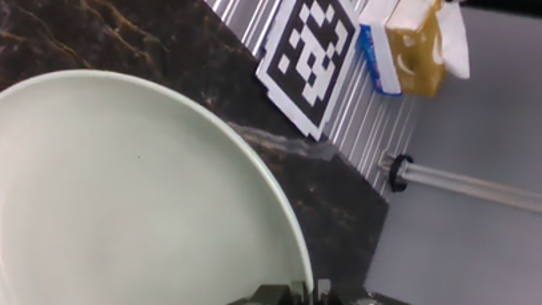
Pixel (352, 143) appears at a camera distance of 85.7 cm.
Pixel (466, 248) appears at a camera distance of 110.0 cm.
Pixel (31, 193) appears at a camera distance of 21.9 cm.
Pixel (271, 273) appears at a camera distance of 19.4 cm.
Pixel (27, 52) appears at a camera distance of 41.3 cm.
Pixel (251, 212) appears at a camera distance of 19.6 cm.
The range from the camera to pixel (89, 249) is 22.3 cm.
